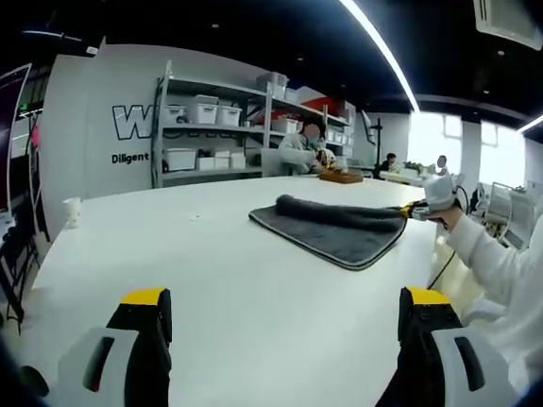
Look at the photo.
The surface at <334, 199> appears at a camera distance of 34.9 inches.
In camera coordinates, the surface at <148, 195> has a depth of 33.8 inches.
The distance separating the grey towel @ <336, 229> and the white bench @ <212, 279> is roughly 13.0 inches.
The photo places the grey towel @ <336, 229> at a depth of 19.3 inches.
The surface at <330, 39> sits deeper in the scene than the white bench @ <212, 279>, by 80.6 inches.
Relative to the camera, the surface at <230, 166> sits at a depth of 111.2 inches.
